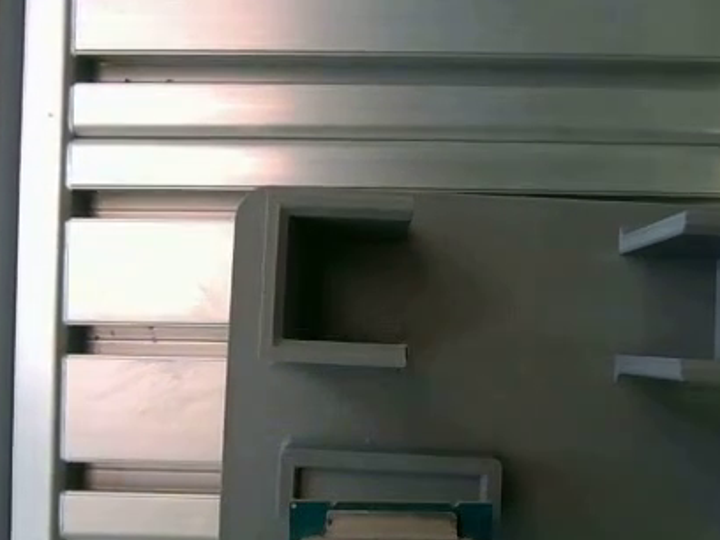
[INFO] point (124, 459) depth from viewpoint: 20.0 centimetres.
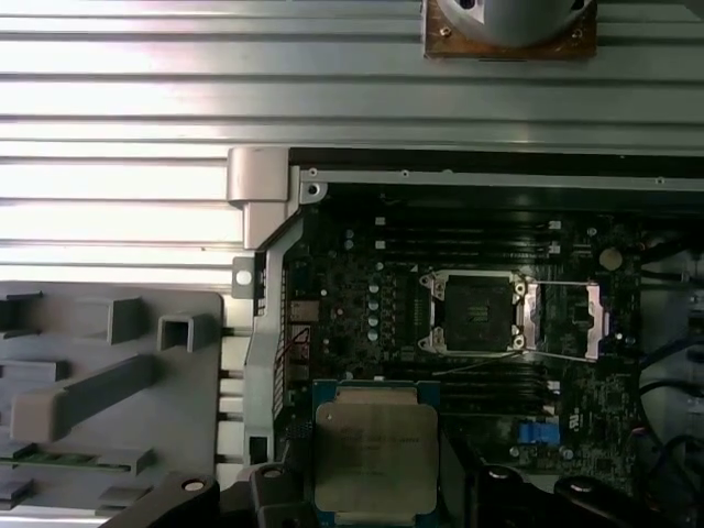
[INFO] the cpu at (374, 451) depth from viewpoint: 15.0 centimetres.
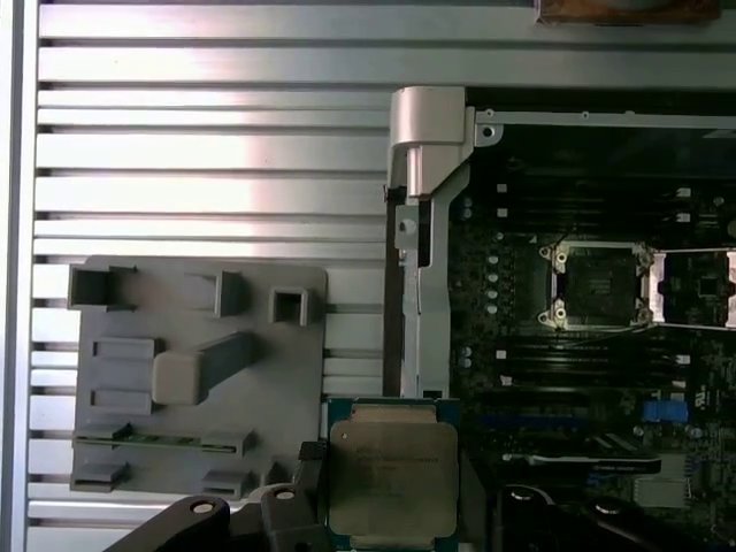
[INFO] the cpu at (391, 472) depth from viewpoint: 15.0 centimetres.
